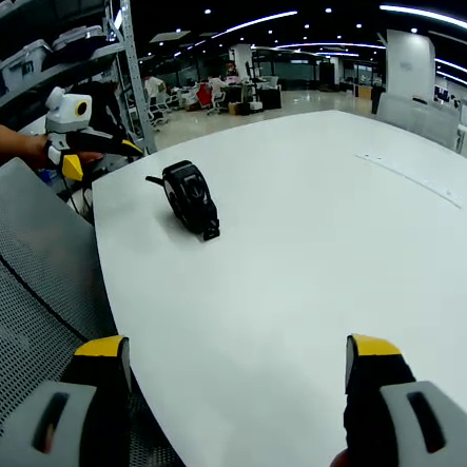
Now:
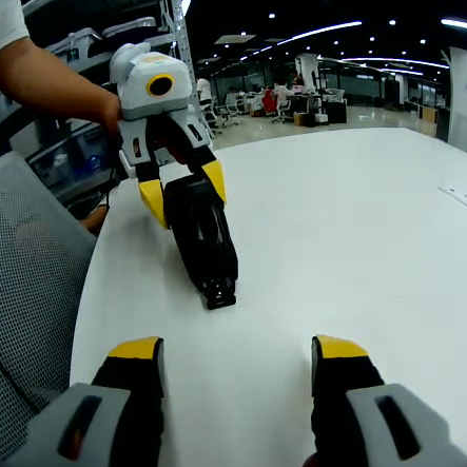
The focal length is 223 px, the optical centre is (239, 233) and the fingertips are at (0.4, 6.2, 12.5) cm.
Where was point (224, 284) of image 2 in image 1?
[212, 225]
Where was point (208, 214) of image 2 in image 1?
[197, 181]
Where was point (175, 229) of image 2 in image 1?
[176, 196]
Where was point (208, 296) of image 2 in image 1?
[203, 234]
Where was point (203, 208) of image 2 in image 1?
[194, 178]
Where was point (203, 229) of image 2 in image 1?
[197, 189]
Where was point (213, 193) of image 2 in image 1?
[197, 171]
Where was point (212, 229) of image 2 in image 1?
[201, 189]
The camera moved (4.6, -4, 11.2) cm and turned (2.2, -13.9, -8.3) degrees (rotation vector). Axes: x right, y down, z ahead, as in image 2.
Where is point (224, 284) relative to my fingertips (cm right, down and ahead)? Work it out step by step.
Match in image 1: (212, 225)
Lens distortion: small
Corrected for the turn = (212, 225) rotated by (-2.2, 13.9, 8.3) degrees = (267, 234)
Disparity in y = 234 - 284 = -50 px
Pixels from centre = 234 - 233 = 1 px
Depth = (focal length × move down - pixels from centre × move ahead) / disparity = (223 × (-4) - 1 × 11.2) / (-50) = (-892 - 11.2) / (-50) = -903.2 / (-50) = 18.1 cm
Right of the camera ≈ -1.3 cm
Down from the camera ≈ 4.3 cm
From the fingertips = (right, down, depth) - fingertips = (-1.3, 4.3, 18.1) - (0.4, 6.2, 12.5) = (-1.7, -1.9, 5.6) cm
Would the fingertips close on that exact spot? no
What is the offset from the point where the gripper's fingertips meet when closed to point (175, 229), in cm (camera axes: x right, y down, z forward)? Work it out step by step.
Match in image 1: (176, 196)
Lens distortion: small
Corrected for the turn = (176, 196) rotated by (-2.2, 13.9, 8.3) degrees = (237, 201)
Disparity in x = 237 - 175 = 62 px
Pixels from centre = 237 - 239 = -2 px
Depth = (focal length × move right - pixels from centre × move ahead) / disparity = (223 × 4.6 - (-2) × 11.2) / 62 = (1025.8 - (-22.4)) / 62 = 1048.2 / 62 = 16.9 cm
Right of the camera = (x - centre x) × depth / focal length = (175 - 239) × 16.9 / 223 = -4.9 cm
Down from the camera = (y - centre y) × depth / focal length = (229 - 233) × 16.9 / 223 = -0.3 cm
From the fingertips = (right, down, depth) - fingertips = (-4.9, -0.3, 16.9) - (0.4, 6.2, 12.5) = (-5.3, -6.5, 4.4) cm
Would the fingertips close on that exact spot? no
